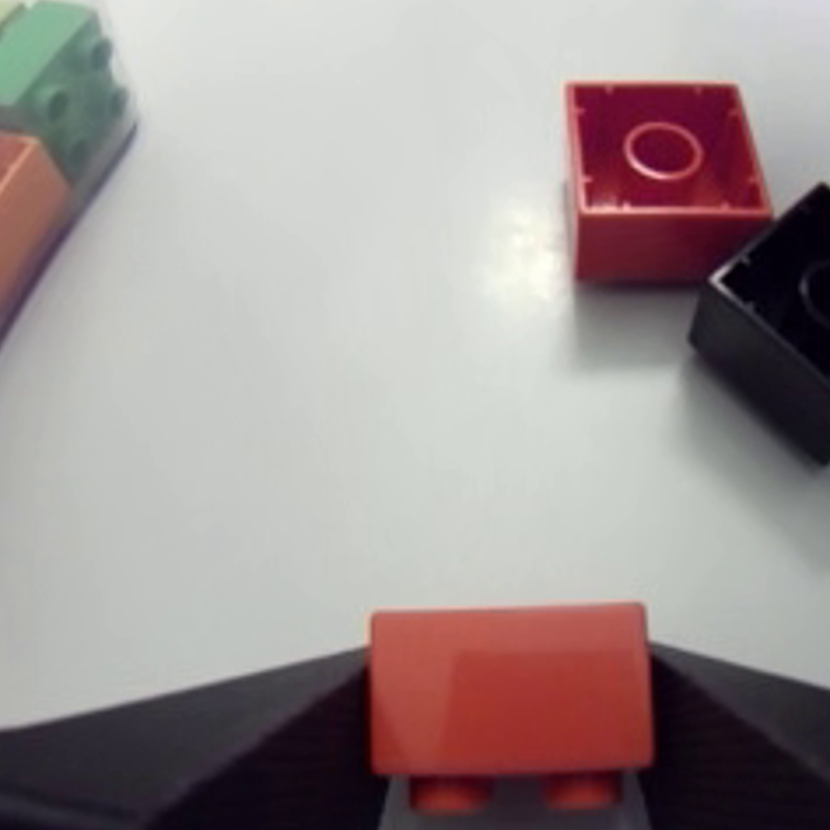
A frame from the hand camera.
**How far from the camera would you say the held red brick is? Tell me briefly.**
Roughly 85 millimetres.

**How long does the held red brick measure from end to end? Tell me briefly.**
around 32 millimetres

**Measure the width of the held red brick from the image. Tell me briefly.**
Best guess: 19 millimetres.

